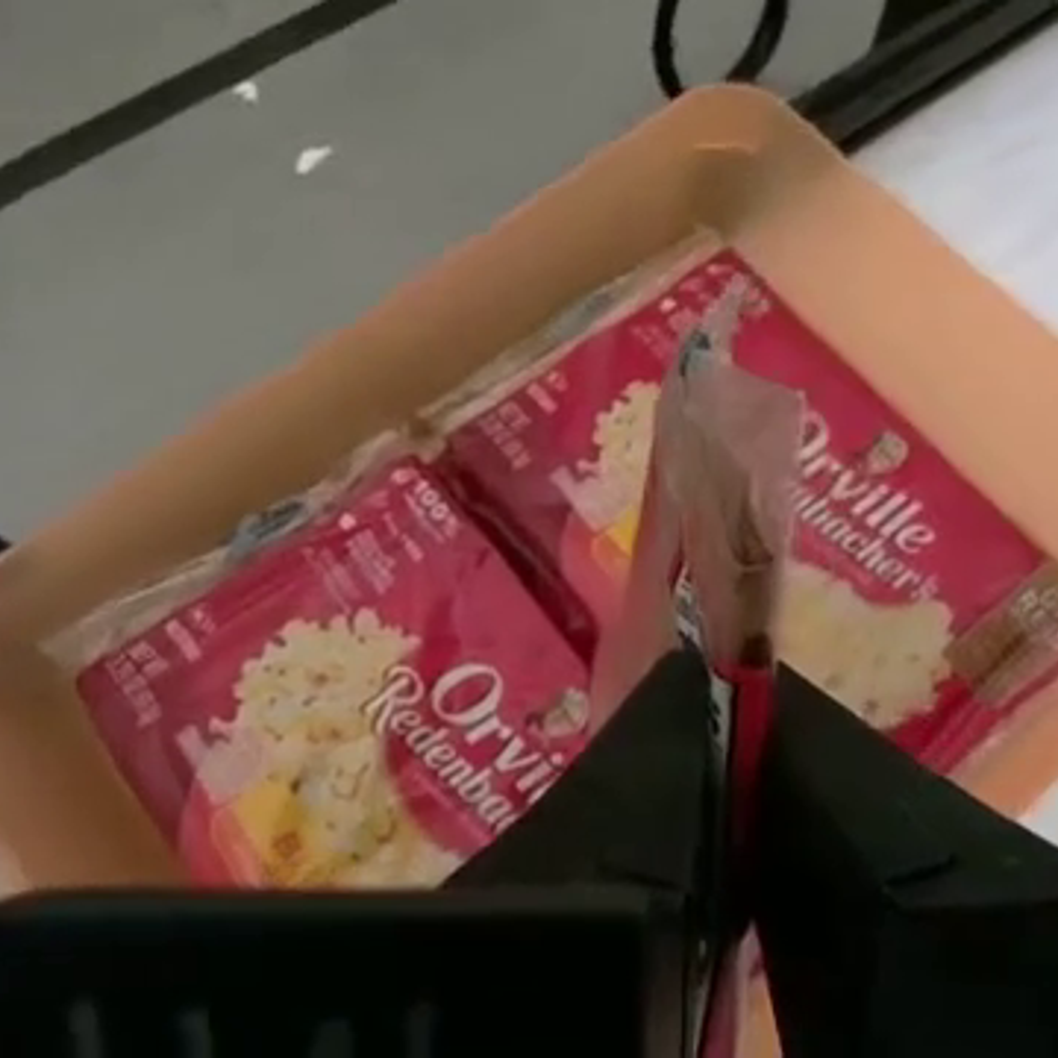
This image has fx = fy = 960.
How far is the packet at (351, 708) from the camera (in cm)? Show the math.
Real span ≈ 10.3 cm
Edge pixels: (175, 838), (521, 585)
Span in the image = √((521 − 175)² + (838 − 585)²) = 429 px
Distance from the camera = focal length × real span / span in the image = 960 × 10.3 / 429 = 23.0 cm
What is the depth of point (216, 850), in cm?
22.7
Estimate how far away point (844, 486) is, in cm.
25.0
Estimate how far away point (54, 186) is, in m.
1.248
